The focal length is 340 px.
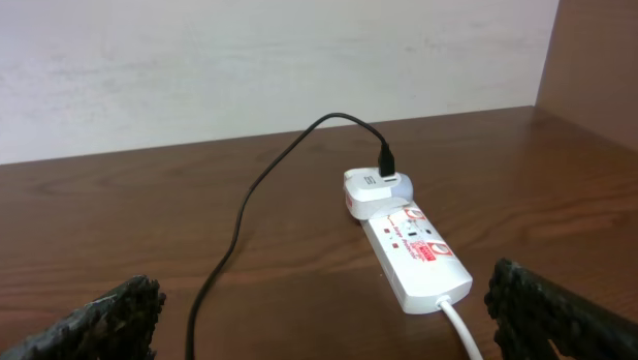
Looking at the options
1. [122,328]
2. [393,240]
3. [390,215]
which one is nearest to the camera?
[122,328]

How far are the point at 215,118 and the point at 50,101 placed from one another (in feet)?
0.846

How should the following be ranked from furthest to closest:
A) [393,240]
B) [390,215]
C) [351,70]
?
1. [351,70]
2. [390,215]
3. [393,240]

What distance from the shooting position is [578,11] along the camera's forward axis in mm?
565

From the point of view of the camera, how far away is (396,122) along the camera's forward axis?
2.088 ft

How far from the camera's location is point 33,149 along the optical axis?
0.554 meters

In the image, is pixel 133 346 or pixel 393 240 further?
pixel 393 240

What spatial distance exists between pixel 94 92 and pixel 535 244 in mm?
647

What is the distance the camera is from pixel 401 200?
0.348 m

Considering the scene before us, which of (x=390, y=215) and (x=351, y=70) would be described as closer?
(x=390, y=215)

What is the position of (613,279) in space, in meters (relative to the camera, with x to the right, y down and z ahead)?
(0.265, 0.090, 0.305)

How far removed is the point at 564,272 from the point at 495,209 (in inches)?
3.98

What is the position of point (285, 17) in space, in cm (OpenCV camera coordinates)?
(-5.3, -25.7, 52.4)

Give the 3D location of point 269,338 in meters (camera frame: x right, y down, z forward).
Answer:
(-0.039, 0.126, 0.267)

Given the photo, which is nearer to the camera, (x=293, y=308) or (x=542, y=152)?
(x=293, y=308)

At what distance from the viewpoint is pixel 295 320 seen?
28.1cm

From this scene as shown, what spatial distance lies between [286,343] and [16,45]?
0.575 m

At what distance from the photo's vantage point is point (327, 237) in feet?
1.206

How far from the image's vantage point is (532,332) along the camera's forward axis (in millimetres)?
82

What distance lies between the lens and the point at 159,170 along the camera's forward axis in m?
0.516

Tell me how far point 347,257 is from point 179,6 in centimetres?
43.9

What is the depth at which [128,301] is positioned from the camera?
0.082 m

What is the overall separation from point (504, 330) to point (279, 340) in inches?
8.35
